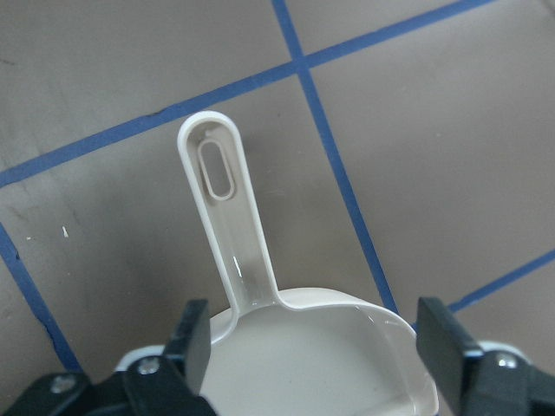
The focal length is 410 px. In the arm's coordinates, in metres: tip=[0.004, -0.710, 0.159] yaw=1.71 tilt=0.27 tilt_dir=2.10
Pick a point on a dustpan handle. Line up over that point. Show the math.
Dustpan handle: pixel (205, 138)
Spot straight below the gripper: (254, 238)
Error right in the picture ≈ -0.034 m
Error up in the picture ≈ 0.075 m
Picture right, in the arm's axes = (cos(yaw), sin(yaw)) = (cos(1.71), sin(1.71)) = (-0.139, 0.990)
Picture up, in the arm's axes = (-sin(yaw), cos(yaw)) = (-0.990, -0.139)
Move = error right × picture right + error up × picture up = -0.034 × (-0.139, 0.990) + 0.075 × (-0.990, -0.139) = (-0.070, -0.044) m
New position = tip + move = (0.004, -0.710) + (-0.070, -0.044) = (-0.066, -0.754) m
Length of the move = √((-0.070)² + (-0.044)²) = 0.083 m
Lined up before moving (within 0.02 m)? 0.083 ≥ 0.02, so no
